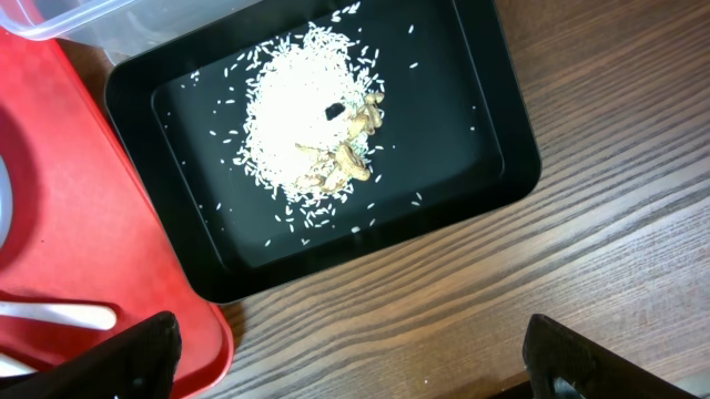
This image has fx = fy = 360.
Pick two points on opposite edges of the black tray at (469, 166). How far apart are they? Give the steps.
True span ≈ 27.0 cm
Opposite edges: (146, 187), (508, 59)
Span in pixels = sqrt((508 - 146)^2 + (187 - 59)^2) = 384 px
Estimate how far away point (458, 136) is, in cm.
28.1
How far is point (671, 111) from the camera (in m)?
0.276
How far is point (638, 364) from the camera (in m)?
0.311
